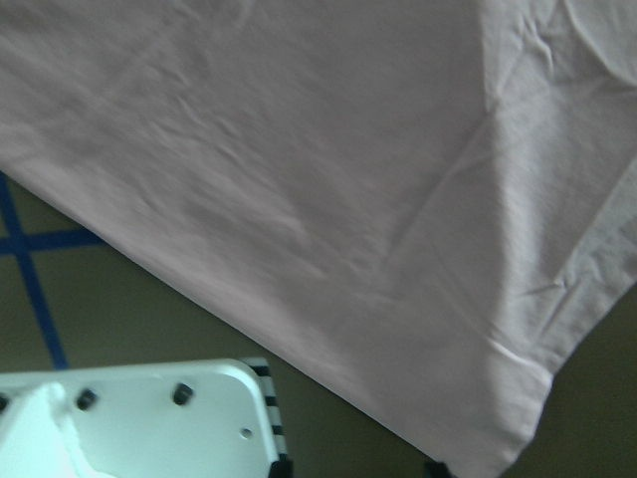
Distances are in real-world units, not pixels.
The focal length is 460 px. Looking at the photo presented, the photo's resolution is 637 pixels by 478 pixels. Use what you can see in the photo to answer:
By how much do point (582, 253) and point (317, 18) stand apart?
0.172 metres

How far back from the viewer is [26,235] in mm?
260

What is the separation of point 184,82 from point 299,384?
0.179 m

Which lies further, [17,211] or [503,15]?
[17,211]

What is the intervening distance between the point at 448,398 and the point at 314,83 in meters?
0.186

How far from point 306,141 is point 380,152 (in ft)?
0.120

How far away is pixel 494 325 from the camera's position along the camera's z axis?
0.801 feet

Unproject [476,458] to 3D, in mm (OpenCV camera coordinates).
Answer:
(93, 131, 273)

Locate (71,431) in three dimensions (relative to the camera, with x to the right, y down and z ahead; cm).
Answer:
(-16.2, 12.7, 30.0)

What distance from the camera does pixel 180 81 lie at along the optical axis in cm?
22.4

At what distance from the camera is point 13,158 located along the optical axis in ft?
0.803

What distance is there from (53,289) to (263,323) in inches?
4.97

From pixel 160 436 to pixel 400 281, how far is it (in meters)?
0.184

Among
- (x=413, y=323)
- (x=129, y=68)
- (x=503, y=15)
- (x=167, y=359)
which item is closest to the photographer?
(x=503, y=15)

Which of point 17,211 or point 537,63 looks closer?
point 537,63

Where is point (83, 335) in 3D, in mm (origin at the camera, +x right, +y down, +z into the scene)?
(-143, 59, 278)

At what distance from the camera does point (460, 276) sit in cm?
23.8

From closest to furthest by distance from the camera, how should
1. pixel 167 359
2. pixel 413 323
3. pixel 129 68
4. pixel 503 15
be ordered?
pixel 503 15
pixel 129 68
pixel 413 323
pixel 167 359

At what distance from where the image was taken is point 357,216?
23.2cm

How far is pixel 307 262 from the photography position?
245mm

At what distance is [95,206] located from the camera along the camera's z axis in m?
0.247

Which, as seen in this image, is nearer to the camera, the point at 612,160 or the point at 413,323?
the point at 612,160

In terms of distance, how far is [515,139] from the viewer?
0.214m
